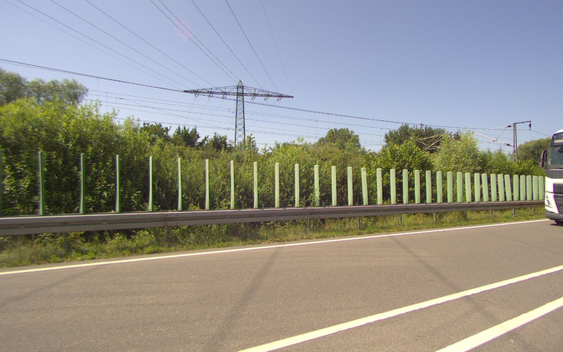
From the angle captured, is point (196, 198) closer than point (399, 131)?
Yes

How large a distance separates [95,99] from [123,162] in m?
1.88

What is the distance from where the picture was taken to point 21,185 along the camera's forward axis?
24.1 ft

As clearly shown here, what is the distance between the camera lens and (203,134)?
136 feet

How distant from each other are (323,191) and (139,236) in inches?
324

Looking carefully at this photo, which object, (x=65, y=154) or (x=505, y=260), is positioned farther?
(x=65, y=154)

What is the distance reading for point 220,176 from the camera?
34.7ft

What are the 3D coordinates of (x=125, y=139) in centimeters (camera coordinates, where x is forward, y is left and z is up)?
(921, 460, 103)

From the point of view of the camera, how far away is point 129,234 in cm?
857

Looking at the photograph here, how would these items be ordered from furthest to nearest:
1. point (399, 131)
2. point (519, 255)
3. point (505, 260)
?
point (399, 131), point (519, 255), point (505, 260)

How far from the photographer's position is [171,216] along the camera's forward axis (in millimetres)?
7078

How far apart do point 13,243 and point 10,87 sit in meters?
41.1

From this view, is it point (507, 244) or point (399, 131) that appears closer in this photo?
point (507, 244)

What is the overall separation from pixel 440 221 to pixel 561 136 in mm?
6453

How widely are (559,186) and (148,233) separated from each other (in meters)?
15.2

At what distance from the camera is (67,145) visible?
8431 mm

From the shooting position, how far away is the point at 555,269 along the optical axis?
5.58m

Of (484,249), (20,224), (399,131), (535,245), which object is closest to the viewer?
(20,224)

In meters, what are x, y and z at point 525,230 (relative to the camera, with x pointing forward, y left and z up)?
(9.98, -7.65, -1.65)

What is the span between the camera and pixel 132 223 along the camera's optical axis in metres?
6.59

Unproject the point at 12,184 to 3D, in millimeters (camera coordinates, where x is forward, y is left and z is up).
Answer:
(7295, 6311, -191)

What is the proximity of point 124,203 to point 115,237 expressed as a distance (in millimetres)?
1067

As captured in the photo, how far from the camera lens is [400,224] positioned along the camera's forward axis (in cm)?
1025
